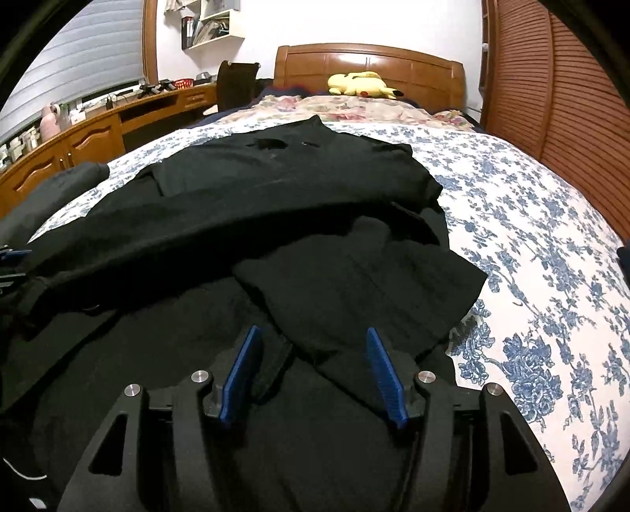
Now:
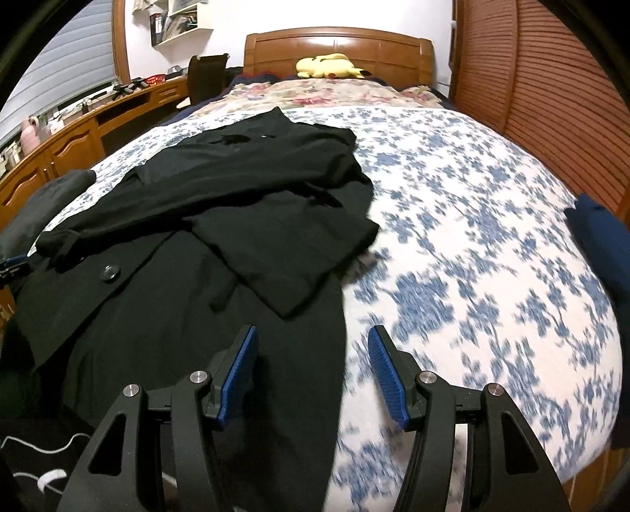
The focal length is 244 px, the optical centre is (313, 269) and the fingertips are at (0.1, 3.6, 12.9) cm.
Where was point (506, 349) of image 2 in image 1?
[602, 416]
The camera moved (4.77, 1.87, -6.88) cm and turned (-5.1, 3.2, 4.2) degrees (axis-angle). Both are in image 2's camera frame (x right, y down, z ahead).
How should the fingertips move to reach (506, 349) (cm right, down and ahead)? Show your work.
Same point in image 1: (602, 416)
Lens distortion: too large to triangulate
Depth ≈ 13.6 cm
Right of the camera ≈ 14.8 cm
Down from the camera ≈ 6.1 cm
From the fingertips = (right, down, depth) − fingertips = (14.8, 6.1, 13.6) − (0.1, 3.6, 12.9) = (14.7, 2.5, 0.7) cm
Would the fingertips close on that exact spot? no
